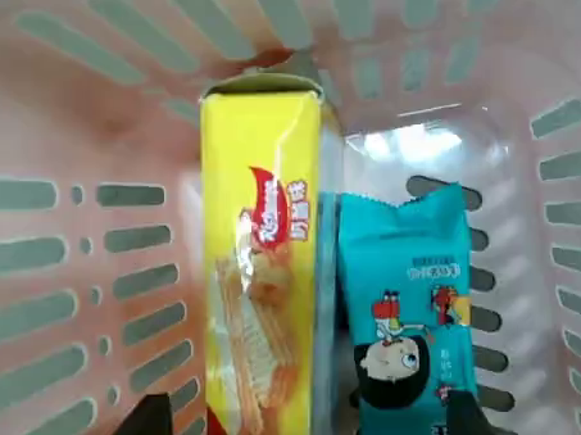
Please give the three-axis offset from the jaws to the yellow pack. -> 1.0 centimeters left, 7.8 centimeters up and 1.6 centimeters back to reach the yellow pack.
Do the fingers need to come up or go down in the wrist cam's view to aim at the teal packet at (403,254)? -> Move up in the image.
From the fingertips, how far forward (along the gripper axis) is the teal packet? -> Looks like 4.1 centimeters.
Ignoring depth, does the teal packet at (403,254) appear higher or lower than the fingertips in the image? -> In the image, the teal packet at (403,254) appears higher than the fingertips.
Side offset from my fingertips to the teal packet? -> Just about 3.3 centimeters right.
